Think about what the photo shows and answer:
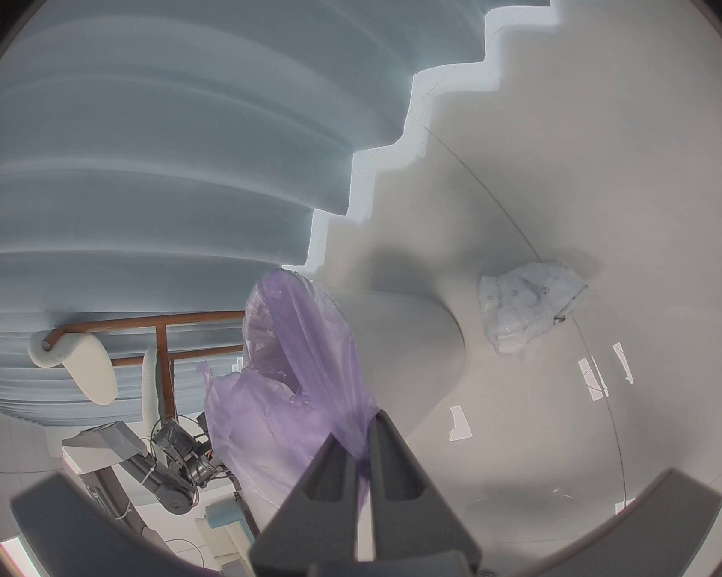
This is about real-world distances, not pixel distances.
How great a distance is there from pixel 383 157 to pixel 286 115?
19.6 centimetres

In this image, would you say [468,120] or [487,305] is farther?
[468,120]

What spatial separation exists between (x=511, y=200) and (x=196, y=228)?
0.540m

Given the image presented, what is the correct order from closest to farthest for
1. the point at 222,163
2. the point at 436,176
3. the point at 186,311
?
the point at 222,163
the point at 436,176
the point at 186,311

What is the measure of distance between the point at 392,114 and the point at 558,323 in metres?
0.366

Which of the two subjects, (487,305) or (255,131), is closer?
(487,305)

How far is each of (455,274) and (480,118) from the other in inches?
9.65

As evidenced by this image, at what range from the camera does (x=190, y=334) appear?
0.729m

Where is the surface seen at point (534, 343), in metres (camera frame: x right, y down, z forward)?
(0.182, 0.056, 0.190)

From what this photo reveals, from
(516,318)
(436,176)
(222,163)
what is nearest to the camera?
(516,318)

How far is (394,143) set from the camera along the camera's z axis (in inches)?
14.27

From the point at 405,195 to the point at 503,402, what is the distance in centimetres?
36.4

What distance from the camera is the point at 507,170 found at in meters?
0.242

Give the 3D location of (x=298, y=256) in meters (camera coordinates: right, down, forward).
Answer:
(-0.157, -0.082, 0.550)

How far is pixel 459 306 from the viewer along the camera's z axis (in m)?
0.305

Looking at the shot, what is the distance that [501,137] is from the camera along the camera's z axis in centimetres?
24.2

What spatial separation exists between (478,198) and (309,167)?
284mm

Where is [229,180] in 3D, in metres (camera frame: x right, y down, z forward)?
(-0.200, -0.166, 0.294)

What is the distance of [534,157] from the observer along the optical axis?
0.214 m

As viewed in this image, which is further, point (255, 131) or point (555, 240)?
point (255, 131)

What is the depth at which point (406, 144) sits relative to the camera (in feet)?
1.195

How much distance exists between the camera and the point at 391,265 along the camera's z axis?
398mm

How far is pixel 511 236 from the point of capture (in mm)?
248
